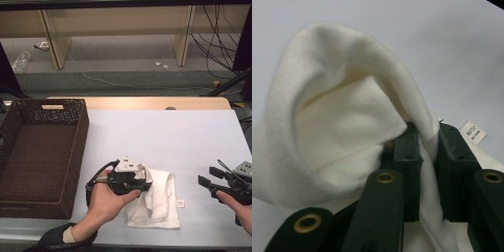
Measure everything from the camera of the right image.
the cloth near <336, 116> depth (metres)	0.100
camera range to the surface at <275, 181> (metres)	0.088
the small label near <473, 132> depth (from camera) (metres)	0.213
depth reading for the surface at <462, 146> (metres)	0.084
camera-to-surface at <453, 24> distance (metres)	0.312
estimated depth of the surface at <312, 38> (metres)	0.085
